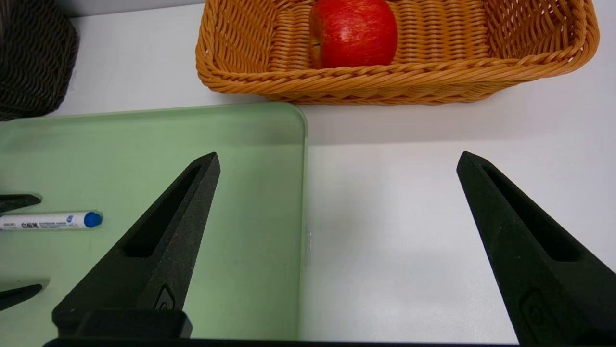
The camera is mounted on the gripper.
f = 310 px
Query: The marker seen at (48, 220) is how far from the spot at (571, 44) (inches)? Round it.
Result: 19
Query: What's the distance to the orange basket seen at (395, 84) from the camera position (inches)? Round it.
Result: 9
Query: What's the range from the camera to the marker seen at (48, 220) (inches)? Round it.
Result: 12
Query: Camera-to-spot at (571, 44) range (inches)? Round it.
Result: 8
Query: How far does the camera sit from the spot at (227, 281) (inches)? Round it.
Result: 11
Query: How far does the spot at (494, 303) lie from the point of view of this shot (inches)? Round it.
Result: 10
